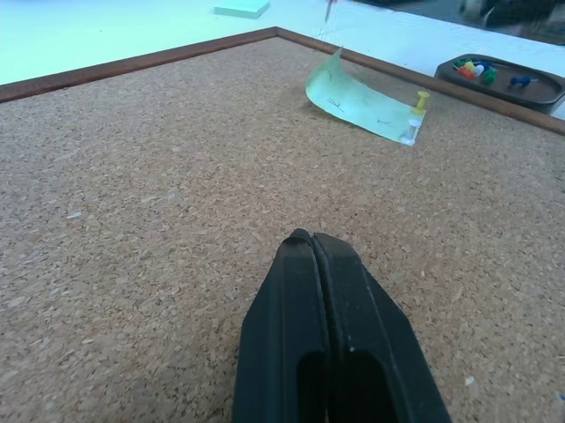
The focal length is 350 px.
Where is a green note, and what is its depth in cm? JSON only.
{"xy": [361, 100], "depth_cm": 21.5}
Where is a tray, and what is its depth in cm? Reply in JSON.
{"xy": [504, 77], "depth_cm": 27.7}
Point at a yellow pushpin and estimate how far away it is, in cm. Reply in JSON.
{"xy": [421, 100], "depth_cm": 20.8}
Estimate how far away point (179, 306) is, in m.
0.10
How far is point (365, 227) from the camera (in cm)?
13.1
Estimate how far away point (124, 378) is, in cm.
8.4
